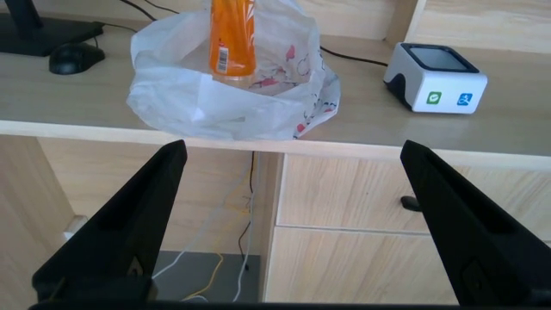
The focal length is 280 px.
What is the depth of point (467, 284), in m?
0.085
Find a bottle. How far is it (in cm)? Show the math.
Pixel: (232, 63)
Edges: (210, 44), (253, 44)
Apparent size = 253 − 210 = 43 px
True size ≈ 6.0 cm
Depth = focal length × true size ÷ apparent size = 280 × 6.0 ÷ 43 = 39.1 cm
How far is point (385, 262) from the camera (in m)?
0.455
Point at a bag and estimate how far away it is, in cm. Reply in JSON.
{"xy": [184, 103], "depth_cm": 21.3}
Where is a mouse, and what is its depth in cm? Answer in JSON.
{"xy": [75, 56], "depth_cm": 41.7}
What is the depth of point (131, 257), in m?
0.077
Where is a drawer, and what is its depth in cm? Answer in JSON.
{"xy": [341, 193], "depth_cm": 37.1}
